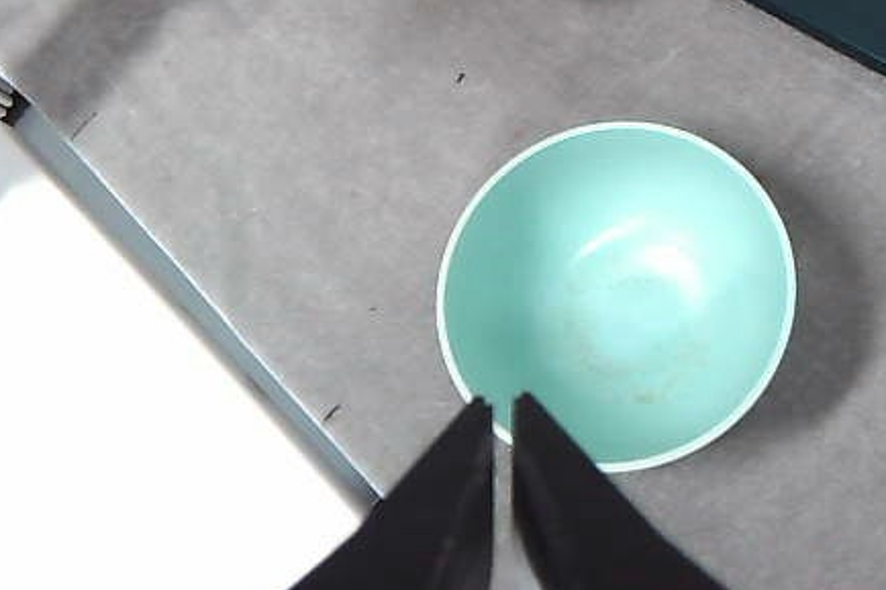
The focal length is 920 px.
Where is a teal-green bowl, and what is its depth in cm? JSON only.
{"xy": [615, 284], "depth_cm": 35.3}
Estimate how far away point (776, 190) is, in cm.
35.3
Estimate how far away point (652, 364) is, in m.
0.338
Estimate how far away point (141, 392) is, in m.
0.409
